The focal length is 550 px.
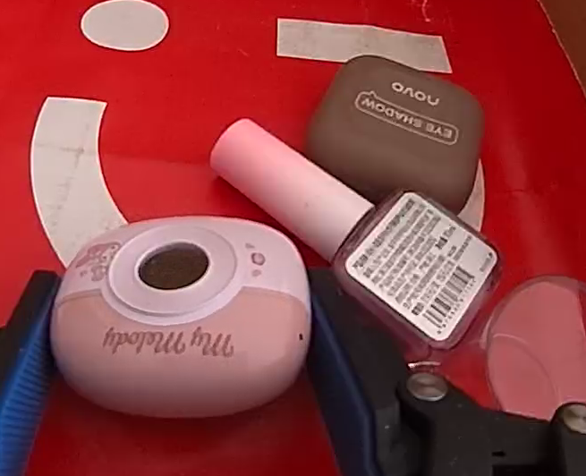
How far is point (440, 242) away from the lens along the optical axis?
0.124 metres

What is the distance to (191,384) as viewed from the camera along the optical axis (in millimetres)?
92

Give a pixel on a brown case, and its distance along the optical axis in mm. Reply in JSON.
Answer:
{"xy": [397, 127], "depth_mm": 143}

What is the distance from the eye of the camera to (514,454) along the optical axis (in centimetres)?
7.6

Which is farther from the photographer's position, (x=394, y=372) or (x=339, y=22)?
(x=339, y=22)

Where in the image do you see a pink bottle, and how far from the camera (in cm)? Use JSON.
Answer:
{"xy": [357, 230], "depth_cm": 12.5}

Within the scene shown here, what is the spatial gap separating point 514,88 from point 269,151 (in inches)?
3.86

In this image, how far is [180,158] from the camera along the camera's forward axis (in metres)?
0.150

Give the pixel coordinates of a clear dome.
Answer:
[558,355]

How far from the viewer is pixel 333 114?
14.3 centimetres

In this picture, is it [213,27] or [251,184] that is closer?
[251,184]

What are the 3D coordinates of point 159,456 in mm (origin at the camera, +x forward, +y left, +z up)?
(109, 26, -48)

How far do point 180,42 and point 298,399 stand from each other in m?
0.124

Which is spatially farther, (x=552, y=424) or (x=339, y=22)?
(x=339, y=22)

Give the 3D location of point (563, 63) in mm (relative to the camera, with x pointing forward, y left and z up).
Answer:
(161, -93, 52)

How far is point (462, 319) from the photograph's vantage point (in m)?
0.114

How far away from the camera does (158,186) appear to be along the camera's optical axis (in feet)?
0.472

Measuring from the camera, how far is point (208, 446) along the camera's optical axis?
11.2 centimetres

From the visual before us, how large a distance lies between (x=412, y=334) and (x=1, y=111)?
5.23 inches

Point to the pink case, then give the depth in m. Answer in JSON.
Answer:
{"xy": [178, 319], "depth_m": 0.092}
